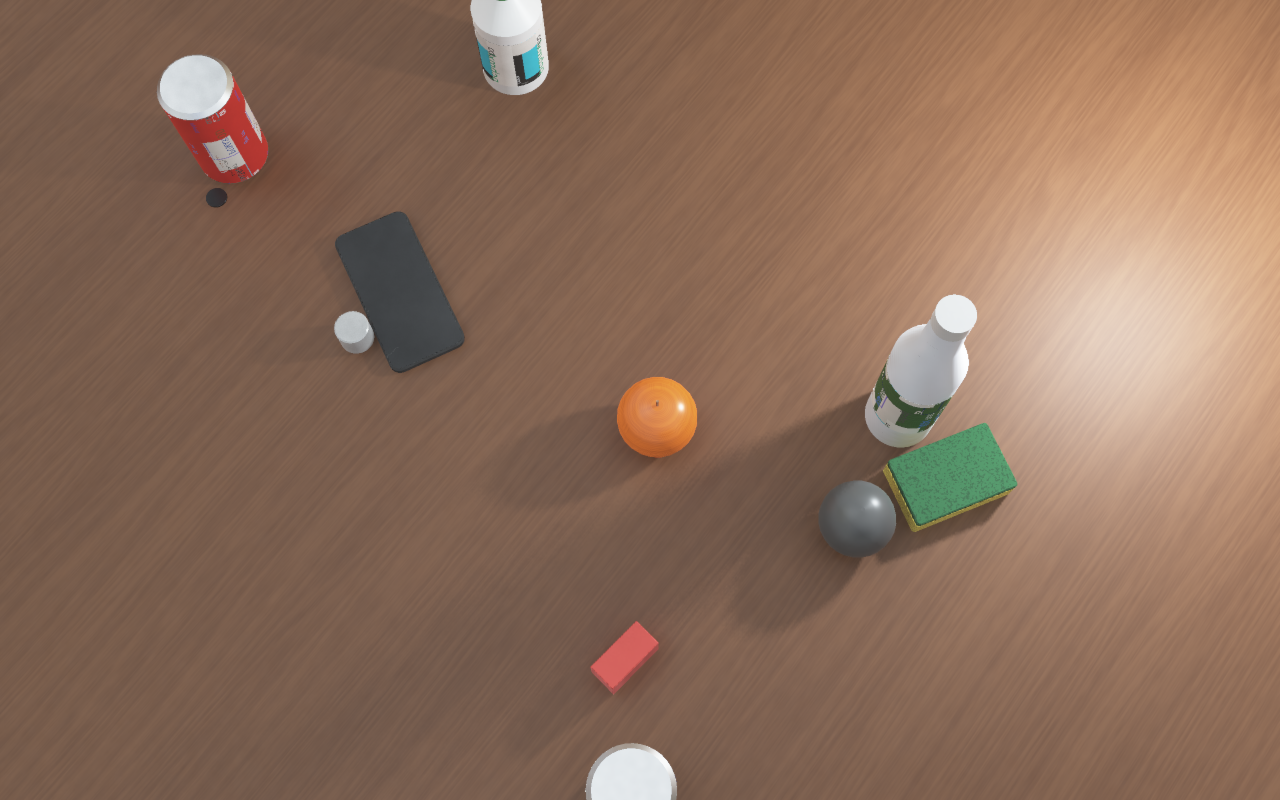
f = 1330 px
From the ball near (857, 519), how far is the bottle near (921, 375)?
~13.6 cm

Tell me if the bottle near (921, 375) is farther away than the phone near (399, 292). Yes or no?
No

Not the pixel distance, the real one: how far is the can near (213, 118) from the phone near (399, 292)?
~21.7 cm

